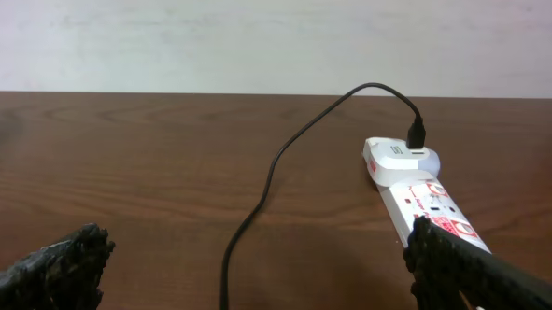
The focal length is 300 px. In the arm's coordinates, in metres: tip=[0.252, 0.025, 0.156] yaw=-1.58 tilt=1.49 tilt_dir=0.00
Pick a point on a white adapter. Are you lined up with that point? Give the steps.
White adapter: at (403, 169)
Spot straight below the gripper: below the image
Gap right in the image ≈ 0.156 m
Gap up in the image ≈ 0.199 m
Image right, in the arm's axes = (cos(yaw), sin(yaw)) = (cos(-1.58), sin(-1.58)) = (-0.009, -1.000)
Image up, in the arm's axes = (-sin(yaw), cos(yaw)) = (1.000, -0.009)
Move = gap right × image right + gap up × image up = 0.156 × (-0.009, -1.000) + 0.199 × (1.000, -0.009) = (0.198, -0.158) m
New position = tip + move = (0.252, 0.025) + (0.198, -0.158) = (0.450, -0.133) m
Distance to move = √(0.198² + (-0.158)²) = 0.253 m
Lined up (within 0.02 m)? 0.253 ≥ 0.02, so no
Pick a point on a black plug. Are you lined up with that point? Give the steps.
Black plug: at (416, 136)
Spot straight below the gripper: below the image
Gap right in the image ≈ 0.174 m
Gap up in the image ≈ 0.223 m
Image right, in the arm's axes = (cos(yaw), sin(yaw)) = (cos(-1.58), sin(-1.58)) = (-0.009, -1.000)
Image up, in the arm's axes = (-sin(yaw), cos(yaw)) = (1.000, -0.009)
Move = gap right × image right + gap up × image up = 0.174 × (-0.009, -1.000) + 0.223 × (1.000, -0.009) = (0.221, -0.176) m
New position = tip + move = (0.252, 0.025) + (0.221, -0.176) = (0.473, -0.151) m
Distance to move = √(0.221² + (-0.176)²) = 0.283 m
Lined up (within 0.02 m)? 0.283 ≥ 0.02, so no
